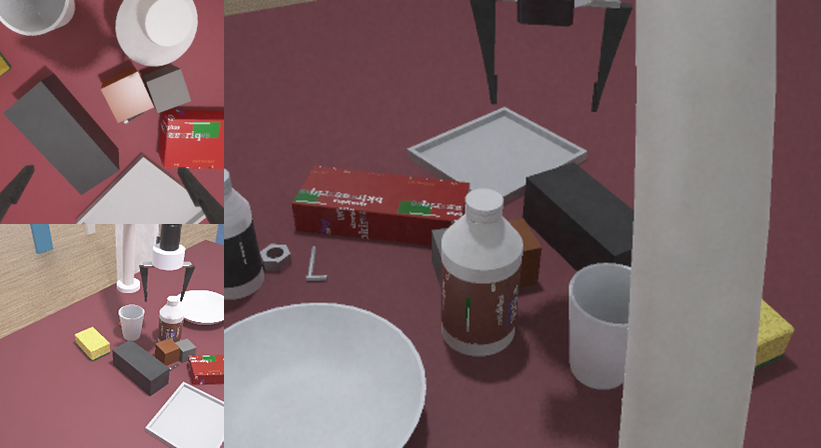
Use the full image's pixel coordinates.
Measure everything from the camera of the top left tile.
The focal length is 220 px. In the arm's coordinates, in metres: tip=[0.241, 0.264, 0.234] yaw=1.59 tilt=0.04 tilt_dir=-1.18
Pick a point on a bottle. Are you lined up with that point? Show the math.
Bottle: pixel (158, 23)
Going straight down, the gripper lands at: (110, 98)
Error right in the picture ≈ 0.033 m
Error up in the picture ≈ 0.079 m
Picture right, in the arm's axes = (cos(yaw), sin(yaw)) = (cos(1.59), sin(1.59)) = (-0.019, 1.000)
Picture up, in the arm's axes = (-sin(yaw), cos(yaw)) = (-1.000, -0.019)
Move = error right * picture right + error up * picture up = 0.033 * (-0.019, 1.000) + 0.079 * (-1.000, -0.019) = (-0.080, 0.031) m
New position = tip + move = (0.241, 0.264) + (-0.080, 0.031) = (0.161, 0.295) m
Distance to move = sqrt((-0.080)^2 + 0.031^2) = 0.086 m
Lined up (within 0.02 m)? 0.086 >= 0.02, so no
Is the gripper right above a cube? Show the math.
Cube: pixel (126, 94)
Going straight down, the gripper lands at: (110, 98)
Error right in the picture ≈ 0.019 m
Error up in the picture ≈ 0.006 m
Picture right, in the arm's axes = (cos(yaw), sin(yaw)) = (cos(1.59), sin(1.59)) = (-0.019, 1.000)
Picture up, in the arm's axes = (-sin(yaw), cos(yaw)) = (-1.000, -0.019)
Move = error right * picture right + error up * picture up = 0.019 * (-0.019, 1.000) + 0.006 * (-1.000, -0.019) = (-0.006, 0.019) m
New position = tip + move = (0.241, 0.264) + (-0.006, 0.019) = (0.235, 0.283) m
Distance to move = sqrt((-0.006)^2 + 0.019^2) = 0.01992 m
Lined up (within 0.02 m)? 0.01992 < 0.02, so yes
